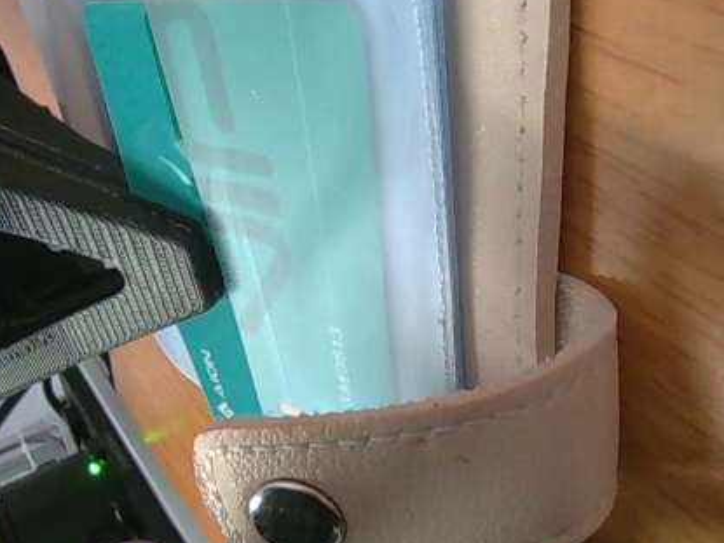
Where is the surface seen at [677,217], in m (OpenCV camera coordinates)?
(0.029, -0.005, 0.062)

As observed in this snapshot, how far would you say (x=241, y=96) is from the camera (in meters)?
0.101

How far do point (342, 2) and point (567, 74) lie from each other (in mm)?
27

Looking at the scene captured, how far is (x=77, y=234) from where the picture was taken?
11.7 centimetres

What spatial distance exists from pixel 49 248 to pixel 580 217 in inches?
4.35

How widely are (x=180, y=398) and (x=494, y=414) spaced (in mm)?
211

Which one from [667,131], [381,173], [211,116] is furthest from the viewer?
[211,116]

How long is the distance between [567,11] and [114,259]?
0.278 ft

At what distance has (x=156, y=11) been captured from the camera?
0.366 ft

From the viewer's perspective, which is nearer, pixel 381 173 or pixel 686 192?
pixel 686 192

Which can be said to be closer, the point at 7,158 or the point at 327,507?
the point at 327,507

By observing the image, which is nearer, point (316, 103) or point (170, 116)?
point (316, 103)

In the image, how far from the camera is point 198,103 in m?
0.110

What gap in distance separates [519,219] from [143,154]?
0.073m

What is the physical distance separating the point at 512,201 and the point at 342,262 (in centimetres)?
3.1

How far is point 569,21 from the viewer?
0.213 feet

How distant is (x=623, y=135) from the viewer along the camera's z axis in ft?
0.211

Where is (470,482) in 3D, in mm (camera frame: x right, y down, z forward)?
(10, 20, 65)

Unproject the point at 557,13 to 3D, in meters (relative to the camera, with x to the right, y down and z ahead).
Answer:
(0.018, -0.024, 0.064)

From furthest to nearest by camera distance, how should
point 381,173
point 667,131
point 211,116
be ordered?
point 211,116, point 381,173, point 667,131

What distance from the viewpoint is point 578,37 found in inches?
2.56

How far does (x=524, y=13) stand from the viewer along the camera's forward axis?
2.58 inches

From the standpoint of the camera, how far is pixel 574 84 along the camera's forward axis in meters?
0.067
